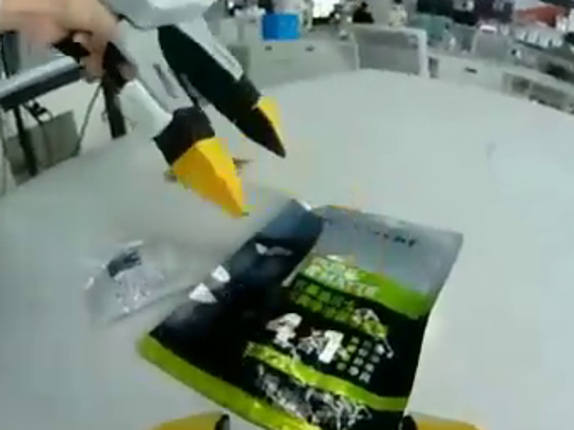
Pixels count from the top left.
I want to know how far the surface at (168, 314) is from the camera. Depth: 17 centimeters.
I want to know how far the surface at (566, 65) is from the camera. Depth: 218 centimeters.
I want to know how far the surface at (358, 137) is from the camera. Depth: 39 centimeters.
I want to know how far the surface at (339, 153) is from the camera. Depth: 35 centimeters.
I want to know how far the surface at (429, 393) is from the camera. Depth: 12 centimeters.
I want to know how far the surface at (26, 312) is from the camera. Depth: 17 centimeters.
